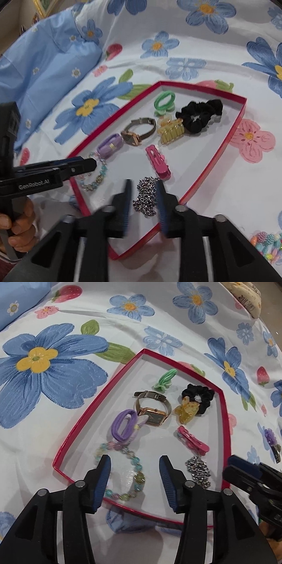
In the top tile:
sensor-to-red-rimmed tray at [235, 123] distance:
14 centimeters.
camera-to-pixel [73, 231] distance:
6 centimeters.
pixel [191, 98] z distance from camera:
25 centimeters.
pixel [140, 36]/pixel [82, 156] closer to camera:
Pixel [82, 156].
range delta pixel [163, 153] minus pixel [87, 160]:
3 centimeters.
